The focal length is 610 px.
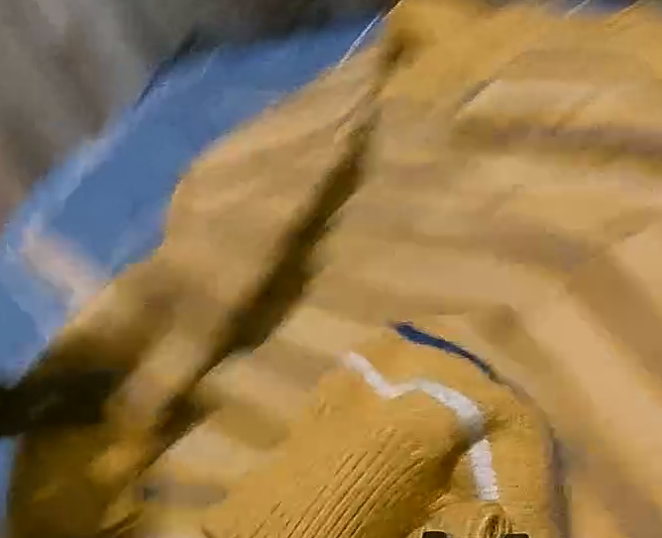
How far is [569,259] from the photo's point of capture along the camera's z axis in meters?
0.208

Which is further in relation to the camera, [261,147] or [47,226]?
[47,226]

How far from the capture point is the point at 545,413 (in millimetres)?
173

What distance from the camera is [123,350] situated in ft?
0.805

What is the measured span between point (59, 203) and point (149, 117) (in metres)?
0.120

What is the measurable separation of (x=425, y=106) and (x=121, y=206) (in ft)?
0.862

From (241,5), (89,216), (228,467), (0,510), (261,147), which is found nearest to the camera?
(228,467)

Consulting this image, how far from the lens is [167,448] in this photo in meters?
0.235

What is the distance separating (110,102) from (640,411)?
3.201 feet

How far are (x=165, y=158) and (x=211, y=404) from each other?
1.006 ft

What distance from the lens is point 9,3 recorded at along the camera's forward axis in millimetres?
886

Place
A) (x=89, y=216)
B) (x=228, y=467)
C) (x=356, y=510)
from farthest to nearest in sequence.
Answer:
(x=89, y=216) > (x=228, y=467) > (x=356, y=510)

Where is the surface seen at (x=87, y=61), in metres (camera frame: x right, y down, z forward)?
(-0.398, -0.340, 0.887)

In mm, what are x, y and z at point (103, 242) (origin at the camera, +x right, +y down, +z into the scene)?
(-169, -25, 432)

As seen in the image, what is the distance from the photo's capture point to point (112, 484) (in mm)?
221

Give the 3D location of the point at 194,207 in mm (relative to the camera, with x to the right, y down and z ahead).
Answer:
(-81, -38, 357)

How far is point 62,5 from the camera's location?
786 millimetres

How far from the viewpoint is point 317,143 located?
1.093ft

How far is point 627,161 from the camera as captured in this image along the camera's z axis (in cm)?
23.3

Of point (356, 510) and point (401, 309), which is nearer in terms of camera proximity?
point (356, 510)

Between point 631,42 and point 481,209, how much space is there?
6.01 inches

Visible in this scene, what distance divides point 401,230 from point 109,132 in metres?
0.479

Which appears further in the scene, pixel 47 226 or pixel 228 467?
pixel 47 226
